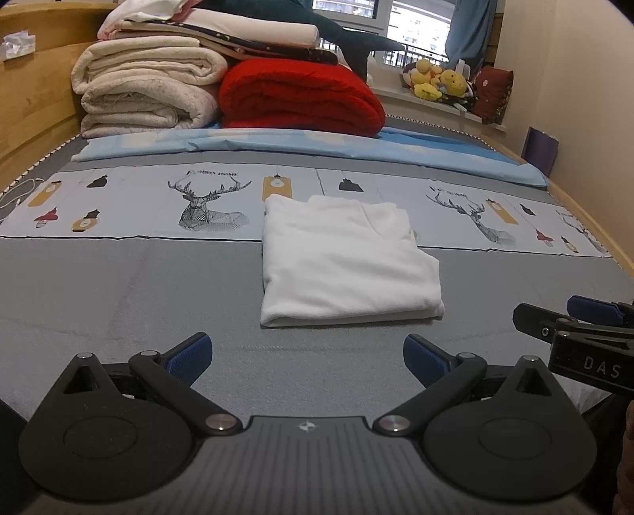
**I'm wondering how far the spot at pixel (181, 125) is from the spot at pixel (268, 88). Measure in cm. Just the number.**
30.1

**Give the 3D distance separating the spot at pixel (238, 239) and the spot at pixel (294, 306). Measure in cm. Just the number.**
17.4

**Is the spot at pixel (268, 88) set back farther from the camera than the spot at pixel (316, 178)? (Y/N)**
Y.

